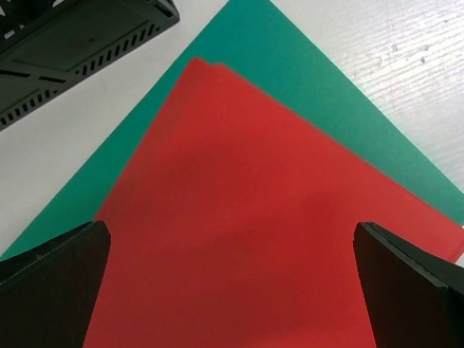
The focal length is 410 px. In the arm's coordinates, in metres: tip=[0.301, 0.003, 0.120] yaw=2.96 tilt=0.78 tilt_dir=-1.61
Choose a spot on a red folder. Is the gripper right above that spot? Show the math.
Red folder: at (243, 276)
Spot straight below the gripper: (262, 191)
Offset right in the picture ≈ -0.011 m
Offset up in the picture ≈ -0.054 m
Picture right, in the arm's axes = (cos(yaw), sin(yaw)) = (cos(2.96), sin(2.96)) = (-0.984, 0.181)
Picture up, in the arm's axes = (-sin(yaw), cos(yaw)) = (-0.181, -0.984)
Move = offset right · picture right + offset up · picture up = -0.011 · (-0.984, 0.181) + (-0.054) · (-0.181, -0.984) = (0.021, 0.051) m
Target = tip + move = (0.301, 0.003) + (0.021, 0.051) = (0.322, 0.054) m
Distance to move = √(0.021² + 0.051²) = 0.055 m
Lined up (within 0.02 m)? 0.055 ≥ 0.02, so no
